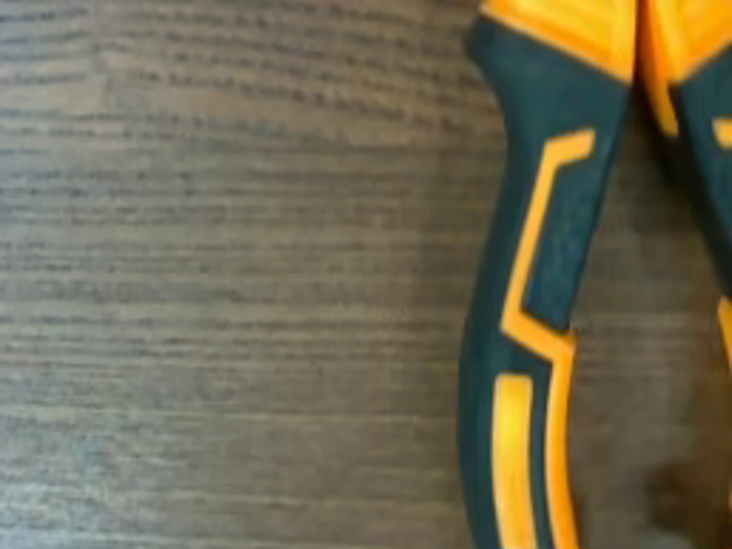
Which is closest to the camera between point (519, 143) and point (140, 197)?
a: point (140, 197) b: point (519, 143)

b

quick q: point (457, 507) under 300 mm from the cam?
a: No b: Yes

b

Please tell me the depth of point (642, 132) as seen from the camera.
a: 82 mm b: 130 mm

b

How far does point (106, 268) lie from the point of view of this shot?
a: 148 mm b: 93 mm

a

